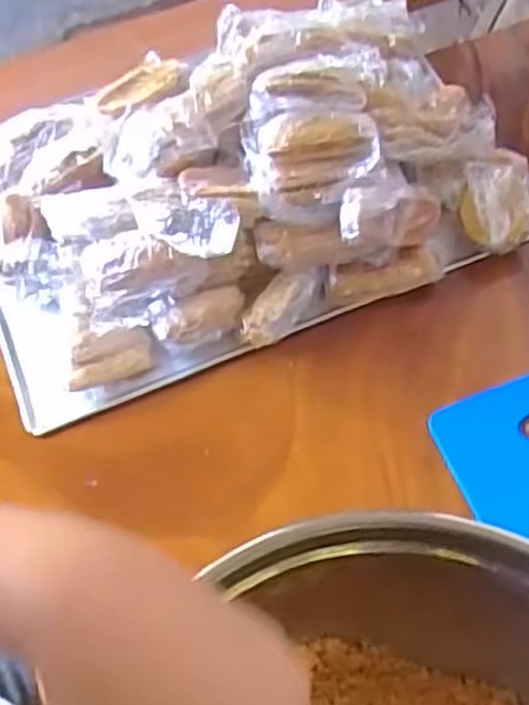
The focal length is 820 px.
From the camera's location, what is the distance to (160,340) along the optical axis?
2.102ft

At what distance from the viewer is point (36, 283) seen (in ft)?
2.127

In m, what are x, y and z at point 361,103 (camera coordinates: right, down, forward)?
(0.073, -0.187, 0.614)

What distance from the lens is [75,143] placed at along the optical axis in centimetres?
65.6

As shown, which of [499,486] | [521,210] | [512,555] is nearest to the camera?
[512,555]

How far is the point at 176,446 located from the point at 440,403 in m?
0.202

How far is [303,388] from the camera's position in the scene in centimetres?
61.9

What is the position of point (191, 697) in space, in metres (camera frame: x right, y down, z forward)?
(-0.023, 0.108, 0.254)

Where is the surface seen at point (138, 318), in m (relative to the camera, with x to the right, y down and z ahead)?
(-0.095, -0.025, 0.621)

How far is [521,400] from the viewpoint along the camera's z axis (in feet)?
2.013

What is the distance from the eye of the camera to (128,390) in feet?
2.081

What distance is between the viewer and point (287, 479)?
1.979 ft

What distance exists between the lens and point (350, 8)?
78.4 cm

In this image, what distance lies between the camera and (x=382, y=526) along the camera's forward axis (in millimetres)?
418

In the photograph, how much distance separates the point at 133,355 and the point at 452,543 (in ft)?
1.020

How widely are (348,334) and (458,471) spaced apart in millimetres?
137

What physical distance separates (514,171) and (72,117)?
0.368 metres

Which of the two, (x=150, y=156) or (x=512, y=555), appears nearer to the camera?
(x=512, y=555)

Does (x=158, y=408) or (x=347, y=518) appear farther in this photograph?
(x=158, y=408)

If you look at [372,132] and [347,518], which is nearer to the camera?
[347,518]

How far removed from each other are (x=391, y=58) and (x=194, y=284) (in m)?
0.305

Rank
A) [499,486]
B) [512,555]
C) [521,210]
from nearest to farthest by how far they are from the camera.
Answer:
[512,555], [499,486], [521,210]

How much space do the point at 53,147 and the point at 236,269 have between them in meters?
0.178
